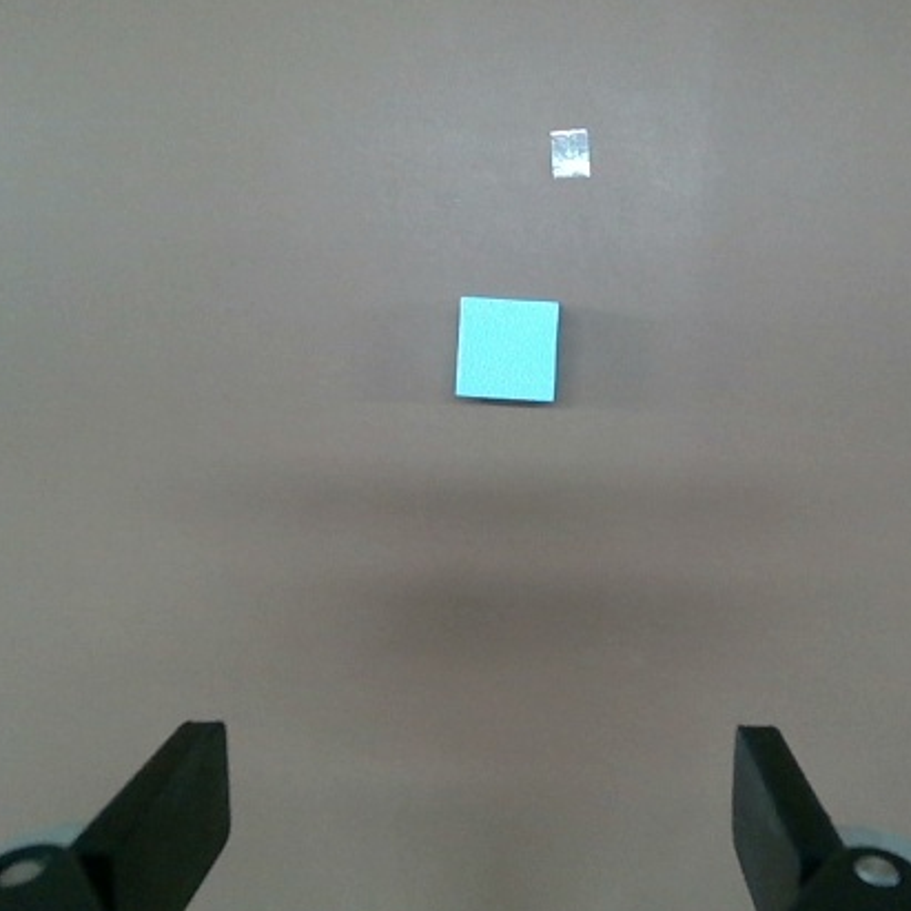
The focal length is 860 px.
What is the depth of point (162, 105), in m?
0.557
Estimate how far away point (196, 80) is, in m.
0.554
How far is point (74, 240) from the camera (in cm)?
57.1
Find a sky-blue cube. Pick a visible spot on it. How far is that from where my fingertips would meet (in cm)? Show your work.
Where the fingertips would meet: at (484, 742), depth: about 16.4 cm
Sky-blue cube: at (504, 335), depth: about 52.2 cm
Forward = object depth - fingertip depth = 52.2 - 16.4 = 35.8 cm
Right of the fingertips: about -1.1 cm
Down from the fingertips: about -11.2 cm
Total distance = sqrt(forward^2 + right^2 + down^2) = sqrt(35.8^2 + (-1.1)^2 + (-11.2)^2) = 37.5 cm
